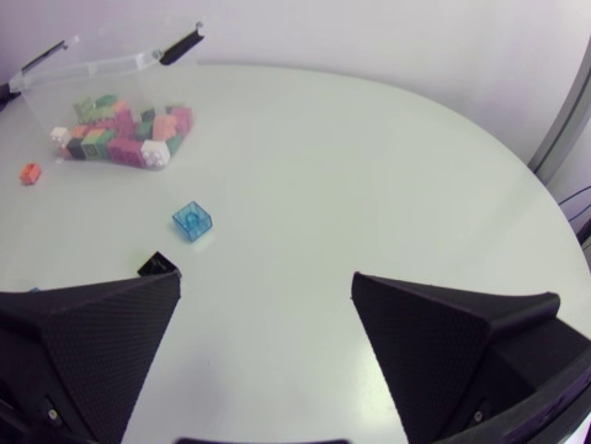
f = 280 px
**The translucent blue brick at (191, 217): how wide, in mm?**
33 millimeters

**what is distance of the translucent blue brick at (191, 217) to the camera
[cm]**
30 centimeters

